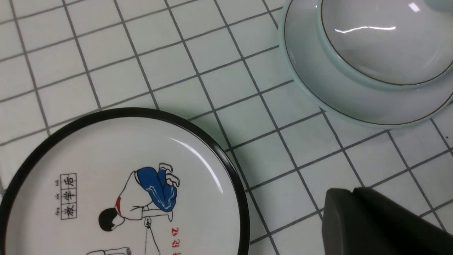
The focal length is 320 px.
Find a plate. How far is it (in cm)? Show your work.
Pixel: (126, 188)
Edge pixels: (11, 181), (240, 181)
Size in the image = 240 − 11 = 229 px
Physical size ≈ 17.6 cm
Distance = focal length × physical size ÷ size in the image = 320 × 17.6 ÷ 229 = 24.6 cm
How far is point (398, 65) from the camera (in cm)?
30.4
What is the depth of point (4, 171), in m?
0.268
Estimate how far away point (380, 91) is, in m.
0.299
